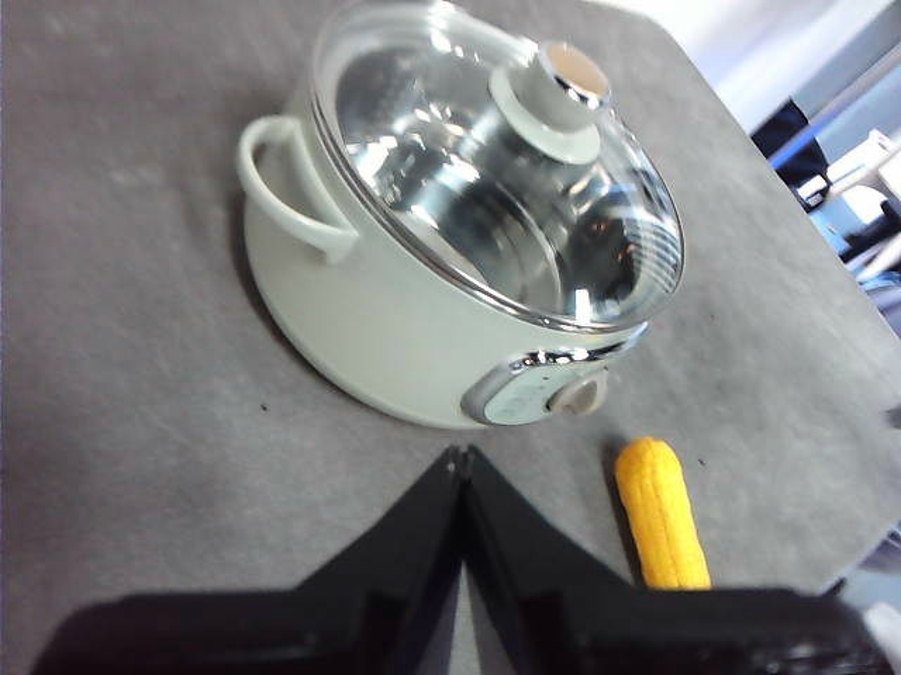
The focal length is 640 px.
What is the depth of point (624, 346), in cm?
34.4
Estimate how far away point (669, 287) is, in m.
0.366
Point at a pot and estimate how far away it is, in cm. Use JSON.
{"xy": [465, 232], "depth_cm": 48.0}
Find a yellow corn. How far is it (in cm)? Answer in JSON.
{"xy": [649, 470], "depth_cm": 43.0}
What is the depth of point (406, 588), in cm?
7.8
